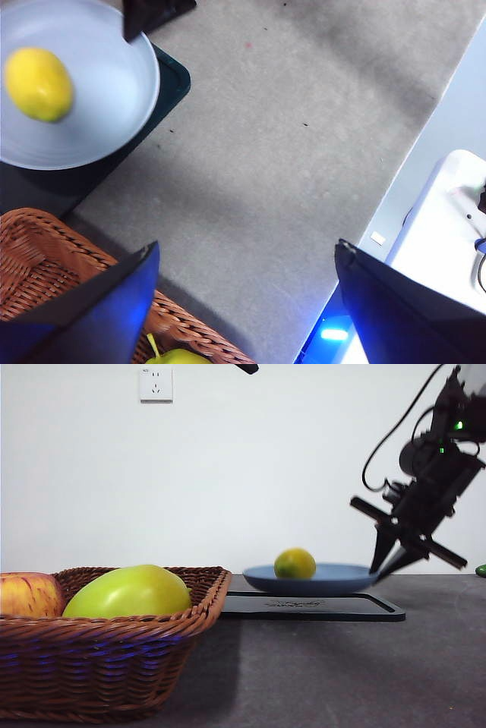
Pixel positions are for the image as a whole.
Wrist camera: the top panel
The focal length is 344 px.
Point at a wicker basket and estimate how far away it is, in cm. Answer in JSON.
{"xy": [46, 259], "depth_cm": 34.6}
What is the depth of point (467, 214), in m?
0.41
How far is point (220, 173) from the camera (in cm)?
40.4
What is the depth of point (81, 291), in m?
0.08
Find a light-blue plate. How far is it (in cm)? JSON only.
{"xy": [115, 91], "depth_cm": 41.4}
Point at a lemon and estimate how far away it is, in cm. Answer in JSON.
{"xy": [38, 84], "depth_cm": 34.1}
